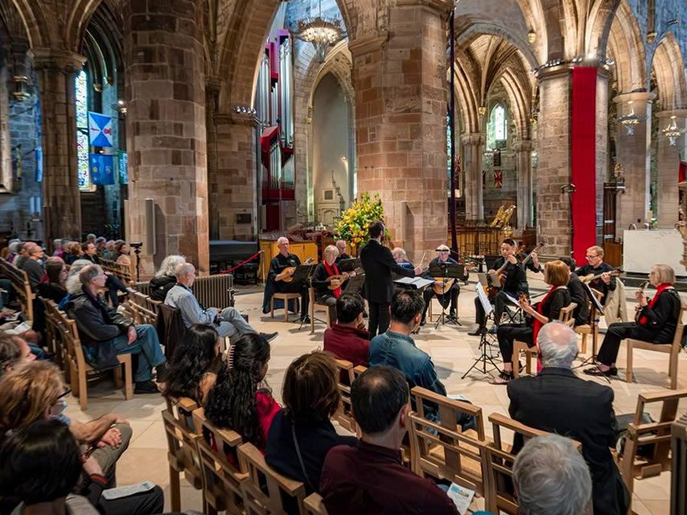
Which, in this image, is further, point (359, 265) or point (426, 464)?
point (359, 265)

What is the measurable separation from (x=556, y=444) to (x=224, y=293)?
23.1ft

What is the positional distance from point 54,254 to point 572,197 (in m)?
13.0

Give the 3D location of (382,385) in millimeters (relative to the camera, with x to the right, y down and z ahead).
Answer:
(134, 439, 1742)

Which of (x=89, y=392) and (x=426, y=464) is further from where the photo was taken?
(x=89, y=392)

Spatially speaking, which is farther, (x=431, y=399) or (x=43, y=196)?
(x=43, y=196)

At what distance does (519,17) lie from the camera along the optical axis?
18066mm

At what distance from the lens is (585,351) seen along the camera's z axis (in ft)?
20.2

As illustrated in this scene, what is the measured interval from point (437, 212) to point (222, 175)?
7064mm

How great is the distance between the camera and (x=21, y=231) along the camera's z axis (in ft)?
59.2

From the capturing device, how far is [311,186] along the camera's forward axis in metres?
25.2

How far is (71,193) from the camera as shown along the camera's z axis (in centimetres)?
1427

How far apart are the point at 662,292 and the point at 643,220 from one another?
1494cm

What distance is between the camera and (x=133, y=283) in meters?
7.86

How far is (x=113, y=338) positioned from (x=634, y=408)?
4.72m

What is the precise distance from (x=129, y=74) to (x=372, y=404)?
24.3ft

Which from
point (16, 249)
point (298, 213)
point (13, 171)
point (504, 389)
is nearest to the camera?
point (504, 389)

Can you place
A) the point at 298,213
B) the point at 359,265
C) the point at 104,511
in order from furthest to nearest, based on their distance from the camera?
the point at 298,213 → the point at 359,265 → the point at 104,511

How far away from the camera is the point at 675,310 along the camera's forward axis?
494cm

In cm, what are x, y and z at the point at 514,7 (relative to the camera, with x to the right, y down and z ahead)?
(603, -882, 1804)

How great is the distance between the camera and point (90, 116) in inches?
620

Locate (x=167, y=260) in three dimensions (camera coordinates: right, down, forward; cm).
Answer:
(-199, 3, 583)

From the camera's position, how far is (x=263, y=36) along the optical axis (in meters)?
14.3
